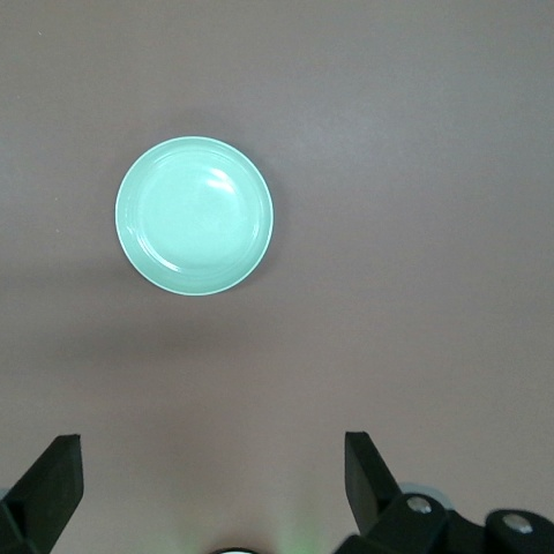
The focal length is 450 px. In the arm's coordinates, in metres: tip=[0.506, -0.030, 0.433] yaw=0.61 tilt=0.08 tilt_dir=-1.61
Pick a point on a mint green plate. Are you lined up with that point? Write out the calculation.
Mint green plate: pixel (195, 208)
Going straight down, the gripper lands at: (245, 268)
Error right in the picture ≈ -0.064 m
Error up in the picture ≈ 0.076 m
Picture right, in the arm's axes = (cos(yaw), sin(yaw)) = (cos(0.61), sin(0.61)) = (0.820, 0.573)
Picture up, in the arm's axes = (-sin(yaw), cos(yaw)) = (-0.573, 0.820)
Move = error right × picture right + error up × picture up = -0.064 × (0.820, 0.573) + 0.076 × (-0.573, 0.820) = (-0.096, 0.026) m
Target = tip + move = (0.506, -0.030) + (-0.096, 0.026) = (0.410, -0.004) m
Length of the move = √((-0.096)² + 0.026²) = 0.099 m
Lined up (within 0.02 m)? 0.099 ≥ 0.02, so no
